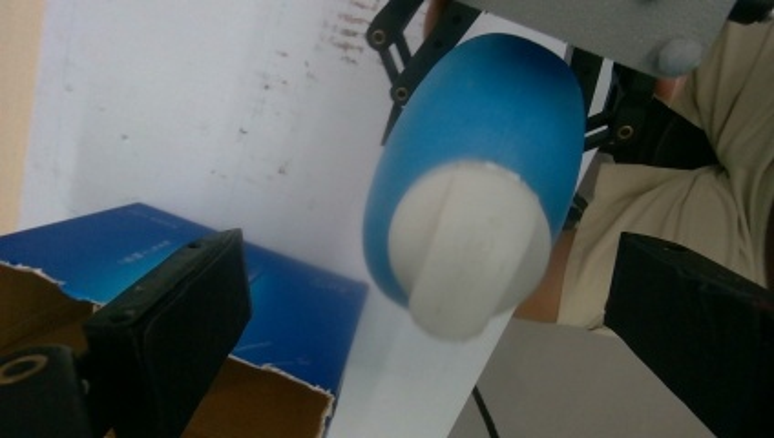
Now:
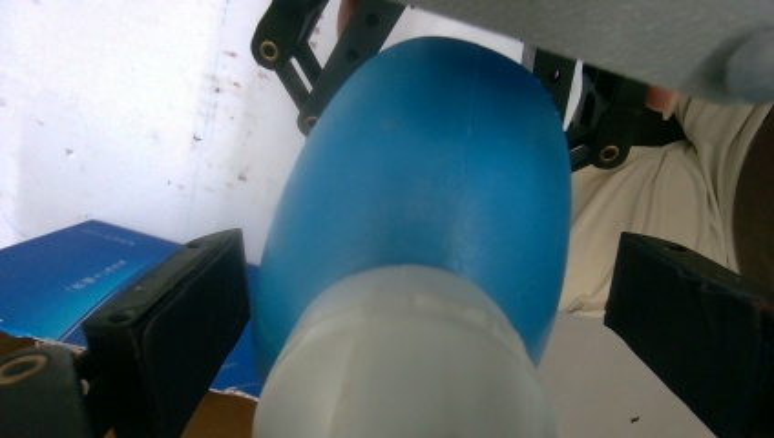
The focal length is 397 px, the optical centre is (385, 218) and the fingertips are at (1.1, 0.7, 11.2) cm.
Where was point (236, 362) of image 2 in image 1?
[270, 341]
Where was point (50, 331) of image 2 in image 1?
[104, 297]
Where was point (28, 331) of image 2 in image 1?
[87, 295]
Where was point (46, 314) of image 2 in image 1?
[100, 283]
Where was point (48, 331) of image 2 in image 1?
[103, 296]
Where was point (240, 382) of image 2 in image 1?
[275, 359]
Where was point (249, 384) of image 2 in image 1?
[283, 362]
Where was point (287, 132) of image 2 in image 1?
[328, 130]
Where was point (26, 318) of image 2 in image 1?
[84, 284]
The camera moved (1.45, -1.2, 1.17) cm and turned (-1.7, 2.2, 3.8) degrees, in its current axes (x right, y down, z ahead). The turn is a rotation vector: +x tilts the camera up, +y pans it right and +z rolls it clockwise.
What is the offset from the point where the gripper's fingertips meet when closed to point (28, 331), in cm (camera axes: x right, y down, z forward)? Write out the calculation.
Same point in image 1: (87, 295)
Lens distortion: small
Corrected for the turn = (87, 295) rotated by (1.7, -2.2, -3.8) degrees = (70, 305)
Disparity in x = 70 - 28 = 42 px
Pixels from centre = 70 - 385 = -315 px
Depth = (focal length * move right - pixels from centre * move ahead) / disparity = (397 * 1.45 - (-315) * 1.17) / 42 = (575.65 - (-368.55)) / 42 = 944.2 / 42 = 22.5 cm
Right of the camera: about -20.5 cm
Down from the camera: about 6.4 cm
Offset = (right, down, depth) - fingertips = (-20.5, 6.4, 22.5) - (1.1, 0.7, 11.2) = (-21.6, 5.7, 11.3) cm
Between the fingers? no
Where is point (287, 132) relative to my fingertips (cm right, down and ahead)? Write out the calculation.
Same point in image 1: (328, 130)
Lens distortion: small
Corrected for the turn = (328, 130) rotated by (1.7, -2.2, -3.8) degrees = (306, 121)
Disparity in x = 306 - 287 = 19 px
Pixels from centre = 306 - 385 = -79 px
Depth = (focal length * move right - pixels from centre * move ahead) / disparity = (397 * 1.45 - (-79) * 1.17) / 19 = (575.65 - (-92.43)) / 19 = 668.08 / 19 = 35.2 cm
Right of the camera = (x - centre x) * depth / focal length = (287 - 385) * 35.2 / 397 = -8.7 cm
Down from the camera = (y - centre y) * depth / focal length = (132 - 218) * 35.2 / 397 = -7.6 cm
Offset = (right, down, depth) - fingertips = (-8.7, -7.6, 35.2) - (1.1, 0.7, 11.2) = (-9.8, -8.3, 24.0) cm
Between the fingers? no
